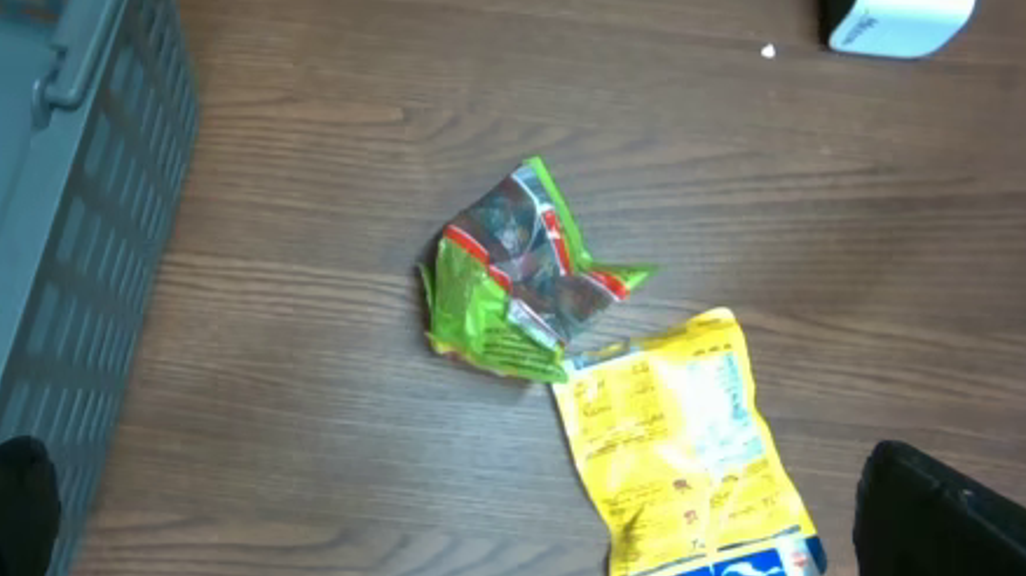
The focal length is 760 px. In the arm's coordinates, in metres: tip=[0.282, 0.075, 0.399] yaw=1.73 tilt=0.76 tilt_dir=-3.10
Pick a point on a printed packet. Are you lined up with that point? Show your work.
Printed packet: pixel (689, 488)
Spot straight below the gripper: (376, 455)
Offset right in the picture ≈ 0.197 m
Offset up in the picture ≈ -0.020 m
Picture right, in the arm's axes = (cos(yaw), sin(yaw)) = (cos(1.73), sin(1.73)) = (-0.159, 0.987)
Picture up, in the arm's axes = (-sin(yaw), cos(yaw)) = (-0.987, -0.159)
Move = offset right × picture right + offset up × picture up = 0.197 × (-0.159, 0.987) + (-0.020) × (-0.987, -0.159) = (-0.012, 0.198) m
Target = tip + move = (0.282, 0.075) + (-0.012, 0.198) = (0.270, 0.273) m
Distance to move = √((-0.012)² + 0.198²) = 0.198 m
Lined up (within 0.02 m)? 0.198 ≥ 0.02, so no
